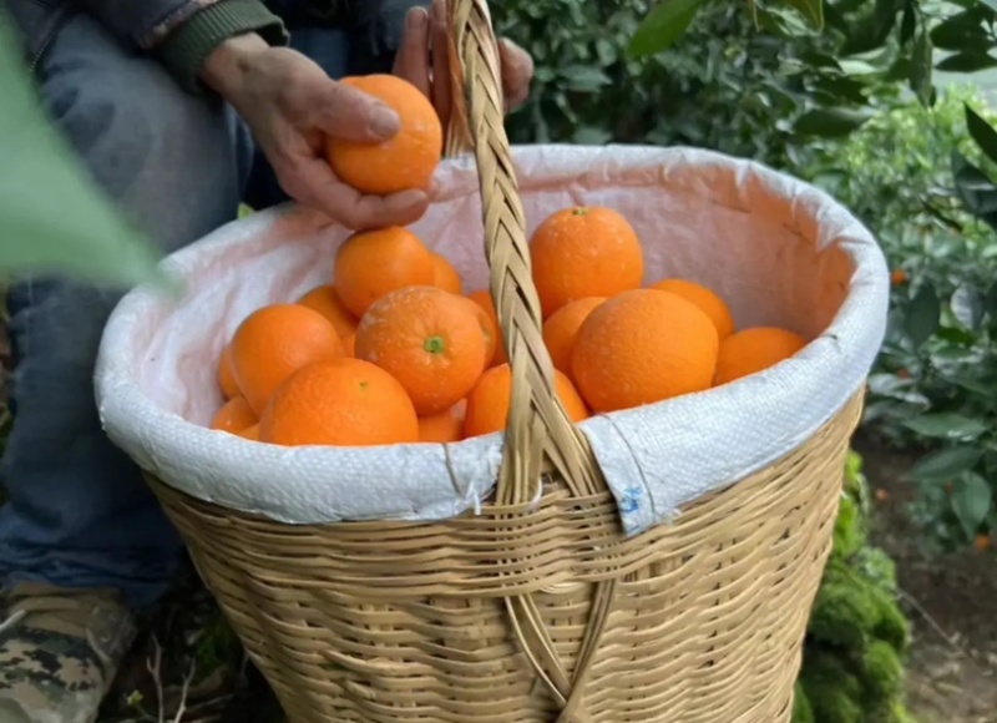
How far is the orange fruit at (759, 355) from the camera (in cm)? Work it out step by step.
Edges: (715, 373), (805, 342)
Real size: about 6.5 cm
Apparent size = sqrt((805 - 715)^2 + (373 - 342)^2) = 95 px
Focal length: about 1050 px
Depth = focal length * real size / apparent size = 1050 * 6.5 / 95 = 71.8 cm
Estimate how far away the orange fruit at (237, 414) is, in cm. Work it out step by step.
Edges: (211, 428), (247, 402)
Real size: about 3.1 cm
Apparent size = sqrt((247 - 211)^2 + (428 - 402)^2) = 44 px
Depth = focal length * real size / apparent size = 1050 * 3.1 / 44 = 74.0 cm
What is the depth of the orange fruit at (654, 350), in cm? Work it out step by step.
Edges: (572, 350), (718, 350)
Real size: about 8.7 cm
Apparent size = 718 - 572 = 146 px
Depth = focal length * real size / apparent size = 1050 * 8.7 / 146 = 62.6 cm
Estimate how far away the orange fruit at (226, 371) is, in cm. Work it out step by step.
Edges: (223, 348), (234, 397)
Real size: about 3.8 cm
Apparent size = sqrt((234 - 223)^2 + (397 - 348)^2) = 50 px
Depth = focal length * real size / apparent size = 1050 * 3.8 / 50 = 79.8 cm
